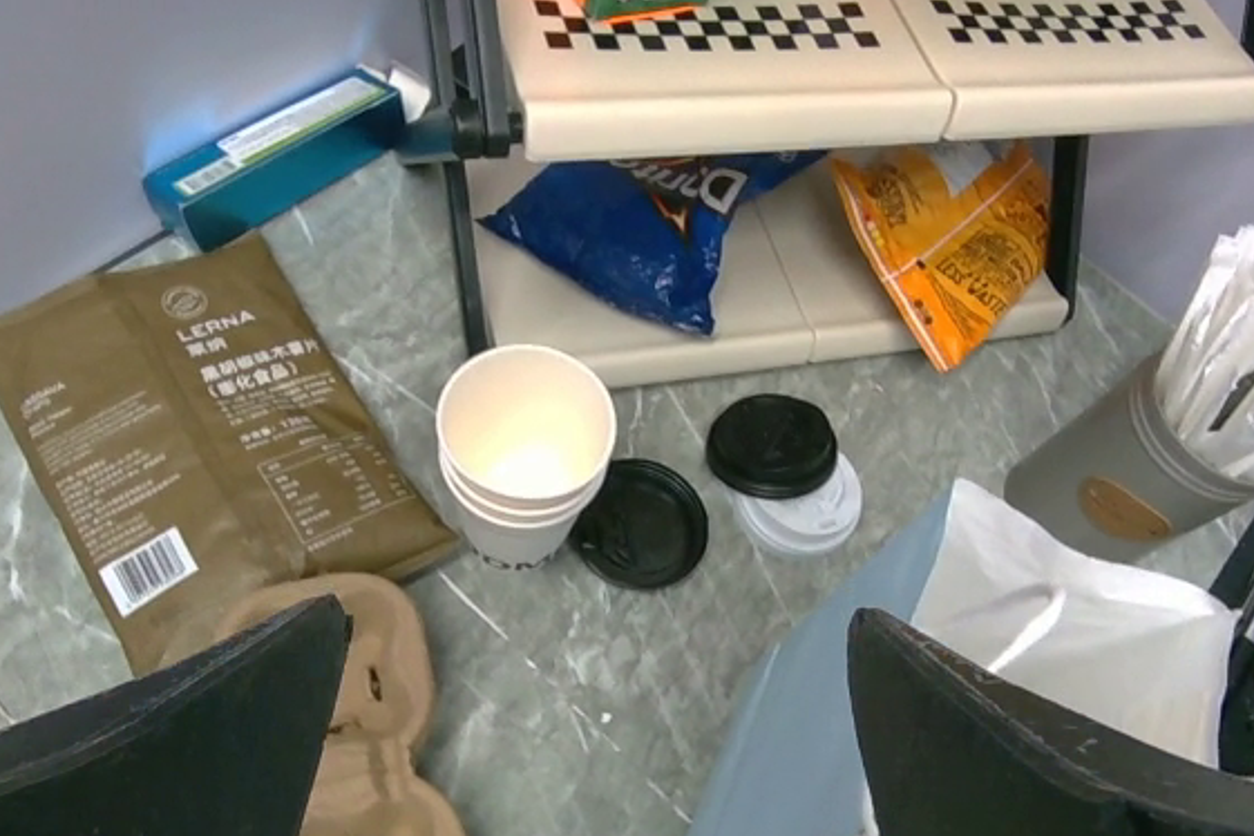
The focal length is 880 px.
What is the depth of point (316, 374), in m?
0.563
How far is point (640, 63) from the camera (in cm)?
42.7
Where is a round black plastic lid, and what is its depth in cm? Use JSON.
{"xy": [635, 524], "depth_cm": 57.3}
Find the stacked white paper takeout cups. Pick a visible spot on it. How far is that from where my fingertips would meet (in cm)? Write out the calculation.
Where the fingertips would meet: at (592, 626), depth: about 14.9 cm
Stacked white paper takeout cups: at (524, 428), depth: about 44.8 cm
Ahead = object depth - fingertip depth = 44.8 - 14.9 = 29.9 cm
Right of the fingertips: about -4.7 cm
Down from the fingertips: about -6.6 cm
Straight-line distance = sqrt(ahead^2 + right^2 + down^2) = sqrt(29.9^2 + (-4.7)^2 + (-6.6)^2) = 31.0 cm
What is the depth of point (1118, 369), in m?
0.718
